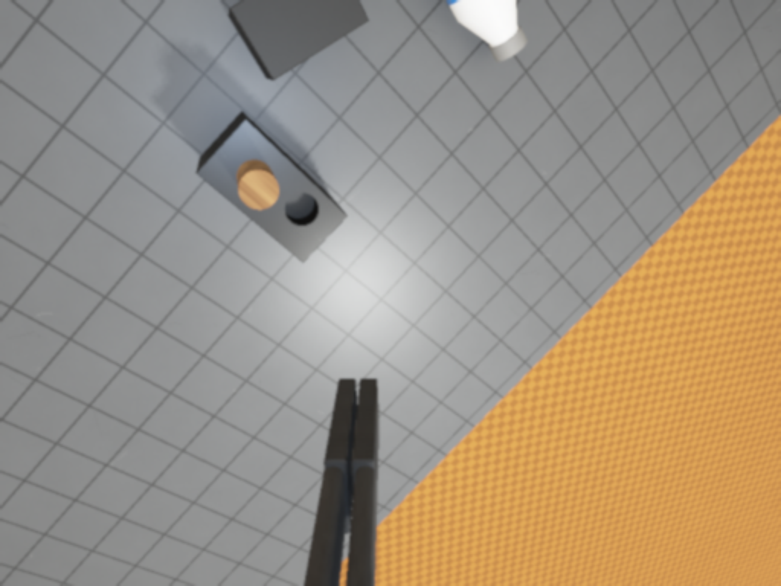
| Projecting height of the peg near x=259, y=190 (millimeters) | 43 |
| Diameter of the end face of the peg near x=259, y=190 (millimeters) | 26 |
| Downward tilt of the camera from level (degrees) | 61 |
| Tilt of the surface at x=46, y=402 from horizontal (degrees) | 0 |
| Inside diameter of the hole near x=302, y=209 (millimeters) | 26 |
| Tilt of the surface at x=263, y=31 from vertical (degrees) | 90 |
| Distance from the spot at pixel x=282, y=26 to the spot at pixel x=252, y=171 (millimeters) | 107 |
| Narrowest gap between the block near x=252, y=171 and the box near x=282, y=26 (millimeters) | 33 |
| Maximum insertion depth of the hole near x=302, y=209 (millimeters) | 24 |
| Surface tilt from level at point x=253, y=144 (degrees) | 0 |
